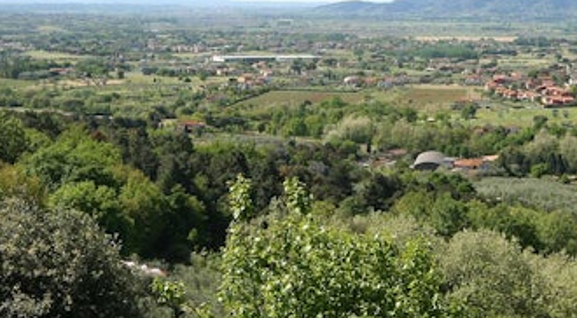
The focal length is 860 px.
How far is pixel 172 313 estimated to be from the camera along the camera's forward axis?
62.2 feet

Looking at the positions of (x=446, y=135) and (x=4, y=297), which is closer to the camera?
(x=4, y=297)

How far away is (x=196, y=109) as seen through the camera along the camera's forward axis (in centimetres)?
7587

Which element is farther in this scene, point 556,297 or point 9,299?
point 556,297

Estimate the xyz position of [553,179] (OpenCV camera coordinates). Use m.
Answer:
(16.10, 1.27, 50.95)

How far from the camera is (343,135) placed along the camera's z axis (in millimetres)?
64856

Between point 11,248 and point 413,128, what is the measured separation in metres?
53.2

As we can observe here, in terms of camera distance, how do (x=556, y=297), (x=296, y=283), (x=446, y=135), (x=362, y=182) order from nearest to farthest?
(x=296, y=283) → (x=556, y=297) → (x=362, y=182) → (x=446, y=135)

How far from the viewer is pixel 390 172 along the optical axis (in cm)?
5079

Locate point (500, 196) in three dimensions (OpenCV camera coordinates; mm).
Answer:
(10747, 1928, 42728)

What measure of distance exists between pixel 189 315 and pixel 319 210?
14.0m

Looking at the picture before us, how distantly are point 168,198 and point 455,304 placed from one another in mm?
26491

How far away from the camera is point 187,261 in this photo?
106 ft

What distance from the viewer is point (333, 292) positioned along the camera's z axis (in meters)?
7.87

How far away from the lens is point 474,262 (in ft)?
73.1

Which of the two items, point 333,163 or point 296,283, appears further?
point 333,163

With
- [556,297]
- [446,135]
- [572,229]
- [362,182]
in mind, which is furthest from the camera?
[446,135]

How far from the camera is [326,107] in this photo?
76.8 meters

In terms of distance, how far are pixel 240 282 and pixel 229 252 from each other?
0.30 m

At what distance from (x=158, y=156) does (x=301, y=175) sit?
6.59 m

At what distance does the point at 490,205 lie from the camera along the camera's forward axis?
36.4 m

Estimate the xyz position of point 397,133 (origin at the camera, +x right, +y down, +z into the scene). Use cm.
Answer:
(822, -189, 6397)

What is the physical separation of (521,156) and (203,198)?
86.7 feet
